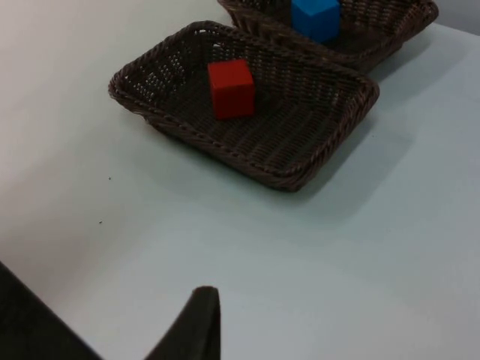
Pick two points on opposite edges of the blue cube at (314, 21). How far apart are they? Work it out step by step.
Real size ≈ 6.8 cm
Opposite edges: (291, 21), (339, 21)
Apparent size = 339 − 291 = 48 px
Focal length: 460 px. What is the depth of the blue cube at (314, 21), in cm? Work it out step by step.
Depth = focal length × real size / apparent size = 460 × 6.8 / 48 = 65.2 cm
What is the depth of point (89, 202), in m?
0.519
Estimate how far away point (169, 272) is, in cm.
45.0
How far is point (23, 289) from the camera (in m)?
0.446
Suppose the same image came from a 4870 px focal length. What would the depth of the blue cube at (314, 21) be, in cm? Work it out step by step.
Depth = focal length × real size / apparent size = 4870 × 6.8 / 48 = 689.9 cm
